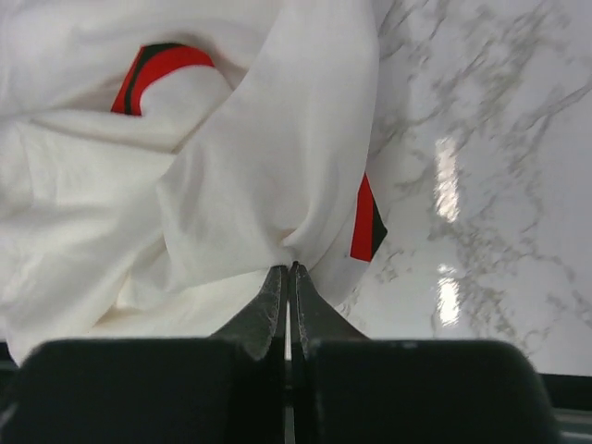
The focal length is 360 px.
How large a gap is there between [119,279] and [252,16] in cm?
17.0

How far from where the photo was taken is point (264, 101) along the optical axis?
18.0cm

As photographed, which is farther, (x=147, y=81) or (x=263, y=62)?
(x=147, y=81)

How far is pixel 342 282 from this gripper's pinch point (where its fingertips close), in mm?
44

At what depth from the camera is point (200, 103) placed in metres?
0.193

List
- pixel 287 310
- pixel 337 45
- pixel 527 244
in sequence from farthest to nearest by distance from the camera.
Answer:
pixel 527 244 → pixel 337 45 → pixel 287 310

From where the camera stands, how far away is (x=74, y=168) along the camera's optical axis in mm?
222

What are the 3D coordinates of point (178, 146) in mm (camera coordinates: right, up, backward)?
(-65, 43, -203)

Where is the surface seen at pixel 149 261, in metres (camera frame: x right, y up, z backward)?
(-0.087, -0.023, -0.216)

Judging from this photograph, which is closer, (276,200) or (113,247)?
(276,200)

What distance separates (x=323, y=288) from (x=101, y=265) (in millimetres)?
142

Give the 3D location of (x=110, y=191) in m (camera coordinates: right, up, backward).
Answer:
(-0.111, 0.019, -0.217)

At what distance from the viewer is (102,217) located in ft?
0.727

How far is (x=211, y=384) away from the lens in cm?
3.1

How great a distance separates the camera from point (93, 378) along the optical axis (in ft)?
0.104

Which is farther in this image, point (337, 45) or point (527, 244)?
point (527, 244)

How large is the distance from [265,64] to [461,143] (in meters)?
0.106

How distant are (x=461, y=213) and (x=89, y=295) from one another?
226 millimetres

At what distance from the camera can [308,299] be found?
10.3 cm

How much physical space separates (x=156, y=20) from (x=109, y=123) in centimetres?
6.5

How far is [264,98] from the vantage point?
0.180m

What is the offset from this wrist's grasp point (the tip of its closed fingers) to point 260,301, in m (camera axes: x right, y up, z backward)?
(-0.008, -0.002, 0.046)

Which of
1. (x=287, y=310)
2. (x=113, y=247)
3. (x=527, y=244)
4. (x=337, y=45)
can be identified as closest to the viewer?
(x=287, y=310)

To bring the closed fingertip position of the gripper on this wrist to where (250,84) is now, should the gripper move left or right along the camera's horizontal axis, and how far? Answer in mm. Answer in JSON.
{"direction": "left", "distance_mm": 20}

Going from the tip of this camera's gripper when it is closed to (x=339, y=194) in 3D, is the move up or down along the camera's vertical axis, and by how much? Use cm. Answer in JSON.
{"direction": "up", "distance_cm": 3.4}

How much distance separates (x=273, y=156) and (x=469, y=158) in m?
0.100

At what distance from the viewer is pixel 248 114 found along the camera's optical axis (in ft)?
0.595
